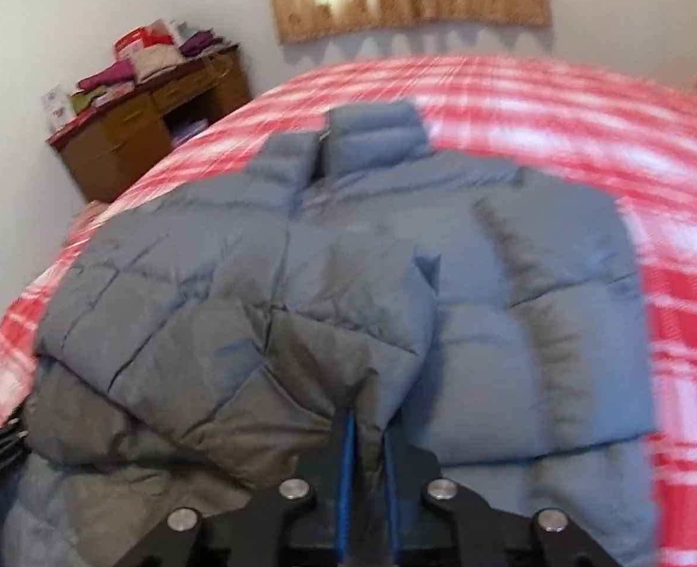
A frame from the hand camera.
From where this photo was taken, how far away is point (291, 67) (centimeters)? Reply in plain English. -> The distance between the lens and point (291, 67) is 196.3 centimeters.
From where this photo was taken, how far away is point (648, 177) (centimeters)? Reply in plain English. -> The distance between the lens and point (648, 177) is 27.8 centimeters.
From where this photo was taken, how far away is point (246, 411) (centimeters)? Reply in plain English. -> The distance between the lens and point (246, 411) is 12.9 centimeters.
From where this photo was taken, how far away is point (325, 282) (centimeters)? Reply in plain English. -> The distance between the lens and point (325, 282) is 14.7 centimeters.
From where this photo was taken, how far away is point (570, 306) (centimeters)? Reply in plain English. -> The distance between the lens and point (570, 306) is 14.5 centimeters.
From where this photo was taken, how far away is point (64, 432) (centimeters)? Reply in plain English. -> The distance between the lens and point (64, 432) is 14.3 centimeters.
